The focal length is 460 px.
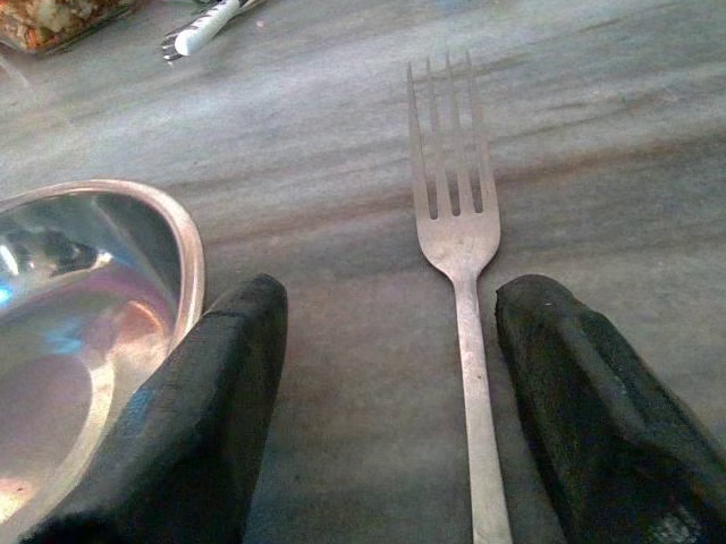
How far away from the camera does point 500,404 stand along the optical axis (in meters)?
0.09

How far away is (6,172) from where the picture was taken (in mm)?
222

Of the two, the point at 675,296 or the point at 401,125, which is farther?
the point at 401,125

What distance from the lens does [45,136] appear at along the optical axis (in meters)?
0.24

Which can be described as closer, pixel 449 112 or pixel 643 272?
pixel 643 272

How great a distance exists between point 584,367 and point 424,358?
0.04 metres

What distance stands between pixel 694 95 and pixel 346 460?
0.14 metres

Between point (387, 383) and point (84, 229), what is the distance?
0.11 m

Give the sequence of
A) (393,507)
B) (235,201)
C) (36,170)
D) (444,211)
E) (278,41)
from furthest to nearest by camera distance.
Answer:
(278,41)
(36,170)
(235,201)
(444,211)
(393,507)

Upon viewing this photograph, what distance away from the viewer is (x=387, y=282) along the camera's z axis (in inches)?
4.61

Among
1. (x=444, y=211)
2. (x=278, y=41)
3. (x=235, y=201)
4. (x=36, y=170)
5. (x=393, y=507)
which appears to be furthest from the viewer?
(x=278, y=41)

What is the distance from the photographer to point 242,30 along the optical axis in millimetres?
275

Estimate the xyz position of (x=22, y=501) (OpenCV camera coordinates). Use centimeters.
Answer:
(-8.4, 5.8, 11.2)

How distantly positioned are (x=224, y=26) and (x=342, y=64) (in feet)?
0.41

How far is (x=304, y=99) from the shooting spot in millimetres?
195

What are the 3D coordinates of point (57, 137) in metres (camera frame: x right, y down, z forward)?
(-0.159, -0.067, 0.237)

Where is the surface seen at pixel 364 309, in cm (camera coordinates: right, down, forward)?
(0.1, 1.1, 11.3)

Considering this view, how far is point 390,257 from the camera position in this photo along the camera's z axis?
0.401ft

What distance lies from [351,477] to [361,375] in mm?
22

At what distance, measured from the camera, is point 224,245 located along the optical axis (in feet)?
0.47

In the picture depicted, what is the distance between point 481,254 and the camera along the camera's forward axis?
11.4 centimetres

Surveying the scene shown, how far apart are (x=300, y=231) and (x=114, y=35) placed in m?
0.31

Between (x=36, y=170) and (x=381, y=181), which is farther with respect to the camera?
(x=36, y=170)
